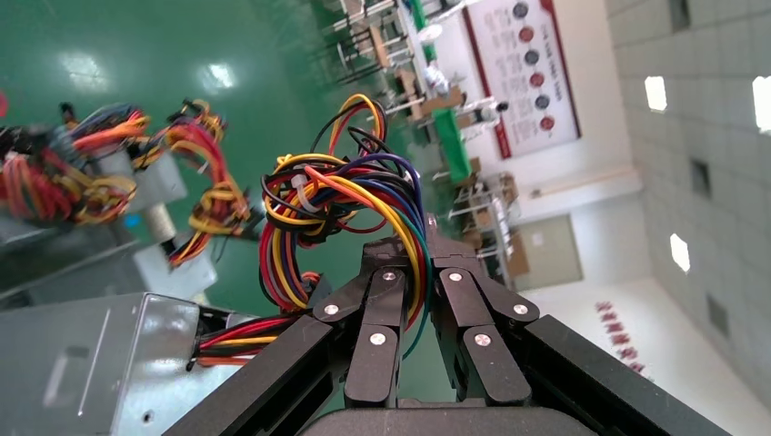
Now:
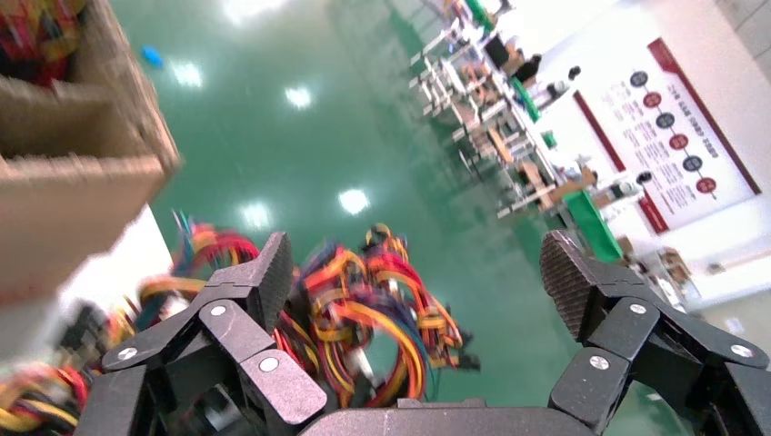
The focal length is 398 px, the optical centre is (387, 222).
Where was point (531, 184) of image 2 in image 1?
[405, 94]
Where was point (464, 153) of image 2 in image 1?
[342, 46]
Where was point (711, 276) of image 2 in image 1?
[532, 199]
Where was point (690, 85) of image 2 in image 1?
[557, 29]
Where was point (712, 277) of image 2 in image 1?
[532, 200]
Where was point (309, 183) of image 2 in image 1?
[154, 44]
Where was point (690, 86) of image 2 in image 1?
[557, 29]
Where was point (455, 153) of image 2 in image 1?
[334, 45]
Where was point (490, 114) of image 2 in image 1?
[374, 9]
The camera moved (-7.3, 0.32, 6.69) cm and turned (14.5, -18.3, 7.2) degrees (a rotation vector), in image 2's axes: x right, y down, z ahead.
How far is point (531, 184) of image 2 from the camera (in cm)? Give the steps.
Match in image 1: (405, 94)
Lens distortion: small
With the camera's turn undone = (405, 94) rotated by (-14.5, 18.3, -7.2) degrees = (524, 186)
Parallax in x = 524 - 531 = -7 px, too small to triangulate
Depth ~ 485.6 cm
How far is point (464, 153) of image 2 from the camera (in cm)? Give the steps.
Match in image 1: (342, 46)
Lens distortion: small
With the camera's turn undone = (342, 46) rotated by (-14.5, 18.3, -7.2) degrees = (455, 155)
Parallax in x = 455 - 464 = -9 px, too small to triangulate
Depth ~ 420.0 cm
